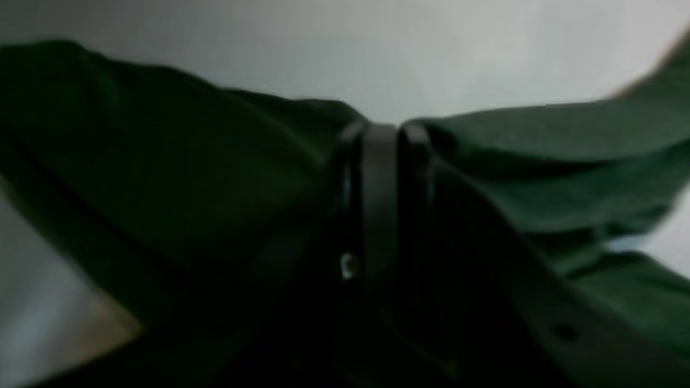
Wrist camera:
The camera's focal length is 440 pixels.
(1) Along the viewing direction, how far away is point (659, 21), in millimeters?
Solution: 199 millimeters.
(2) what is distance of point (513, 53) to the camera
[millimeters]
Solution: 225 millimeters.
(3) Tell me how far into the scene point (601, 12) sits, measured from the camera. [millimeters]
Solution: 213 millimeters.
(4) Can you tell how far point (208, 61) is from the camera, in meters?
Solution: 0.302 meters.
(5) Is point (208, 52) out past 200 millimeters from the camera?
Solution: Yep.
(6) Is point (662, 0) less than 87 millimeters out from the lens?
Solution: Nope.
